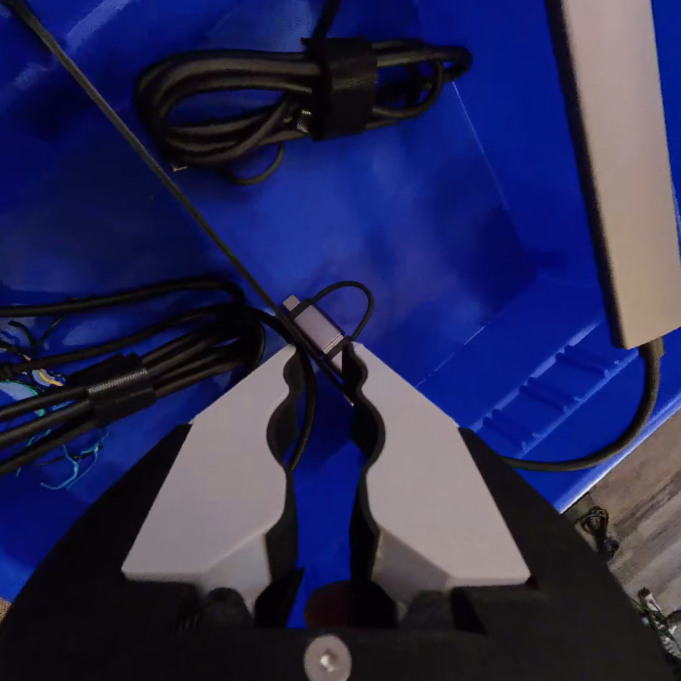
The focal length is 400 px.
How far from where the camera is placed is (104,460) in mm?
178

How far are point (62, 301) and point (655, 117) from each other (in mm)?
205

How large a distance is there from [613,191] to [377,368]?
7.9cm

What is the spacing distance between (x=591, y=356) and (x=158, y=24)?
20.4 cm

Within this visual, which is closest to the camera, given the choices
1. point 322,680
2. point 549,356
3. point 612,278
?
point 322,680

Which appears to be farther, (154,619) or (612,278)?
(612,278)

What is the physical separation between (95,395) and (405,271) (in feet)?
0.499

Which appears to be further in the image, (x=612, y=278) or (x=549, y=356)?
(x=549, y=356)

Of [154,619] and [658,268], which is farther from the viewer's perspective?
[658,268]

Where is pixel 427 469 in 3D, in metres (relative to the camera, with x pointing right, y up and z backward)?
(0.018, -0.028, -0.081)

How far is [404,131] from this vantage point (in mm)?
197

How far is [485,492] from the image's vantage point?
0.076m

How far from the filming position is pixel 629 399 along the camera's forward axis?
16.1 centimetres

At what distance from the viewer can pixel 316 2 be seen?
0.172 meters

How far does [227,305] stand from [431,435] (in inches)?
4.62

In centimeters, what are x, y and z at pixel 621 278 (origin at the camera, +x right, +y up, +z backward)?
(8.2, 1.7, -12.3)

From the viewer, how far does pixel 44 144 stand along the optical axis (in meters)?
0.137

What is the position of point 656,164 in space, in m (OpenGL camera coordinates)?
(0.084, 0.045, -0.117)

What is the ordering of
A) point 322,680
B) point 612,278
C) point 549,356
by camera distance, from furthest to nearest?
point 549,356
point 612,278
point 322,680

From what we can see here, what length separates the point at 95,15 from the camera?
11.1cm

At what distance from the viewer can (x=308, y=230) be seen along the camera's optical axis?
0.191 m

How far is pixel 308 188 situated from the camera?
18.8 centimetres

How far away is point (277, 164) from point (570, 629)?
7.03 inches
